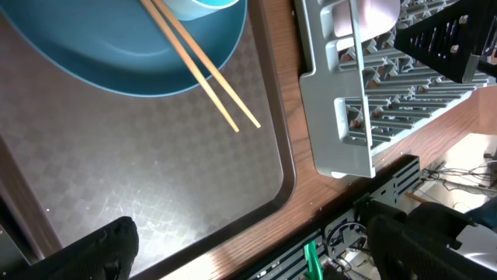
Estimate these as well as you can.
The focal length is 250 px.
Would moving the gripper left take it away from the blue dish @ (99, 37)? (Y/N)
N
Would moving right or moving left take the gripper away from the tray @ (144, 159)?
right
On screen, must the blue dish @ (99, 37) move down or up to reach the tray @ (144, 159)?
down
